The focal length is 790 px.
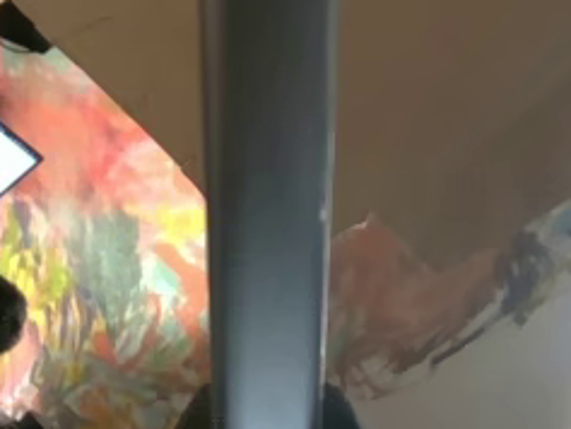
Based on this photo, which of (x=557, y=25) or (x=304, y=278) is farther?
(x=557, y=25)

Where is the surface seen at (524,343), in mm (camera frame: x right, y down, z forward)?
(934, 500, 3128)

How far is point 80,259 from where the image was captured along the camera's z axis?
2.875m

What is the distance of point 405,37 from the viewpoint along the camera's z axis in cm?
91.0

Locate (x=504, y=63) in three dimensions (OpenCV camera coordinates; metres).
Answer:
(0.262, -0.180, 0.924)

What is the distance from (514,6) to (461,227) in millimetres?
310

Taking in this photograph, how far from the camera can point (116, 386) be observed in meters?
3.240

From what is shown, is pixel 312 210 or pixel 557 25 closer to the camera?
pixel 312 210

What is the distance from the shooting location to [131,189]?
2723 mm

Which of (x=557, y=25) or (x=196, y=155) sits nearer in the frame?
(x=557, y=25)

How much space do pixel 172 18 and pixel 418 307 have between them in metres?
2.386

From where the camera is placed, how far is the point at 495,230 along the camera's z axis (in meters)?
1.057

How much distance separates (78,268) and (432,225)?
2.083m

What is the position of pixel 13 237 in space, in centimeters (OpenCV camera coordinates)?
(-97.2, 7.9, 279.0)

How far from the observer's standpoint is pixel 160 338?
3128 millimetres

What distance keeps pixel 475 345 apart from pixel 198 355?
110.9 centimetres

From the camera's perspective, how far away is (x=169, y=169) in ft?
8.860

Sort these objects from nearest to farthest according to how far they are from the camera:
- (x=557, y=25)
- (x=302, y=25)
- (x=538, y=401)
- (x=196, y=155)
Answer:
(x=302, y=25)
(x=557, y=25)
(x=196, y=155)
(x=538, y=401)

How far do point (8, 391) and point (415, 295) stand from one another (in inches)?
65.66

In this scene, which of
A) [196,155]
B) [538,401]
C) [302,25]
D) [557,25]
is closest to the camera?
[302,25]

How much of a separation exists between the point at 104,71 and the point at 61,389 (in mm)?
2519

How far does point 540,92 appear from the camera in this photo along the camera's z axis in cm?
94.2

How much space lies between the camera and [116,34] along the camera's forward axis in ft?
3.026
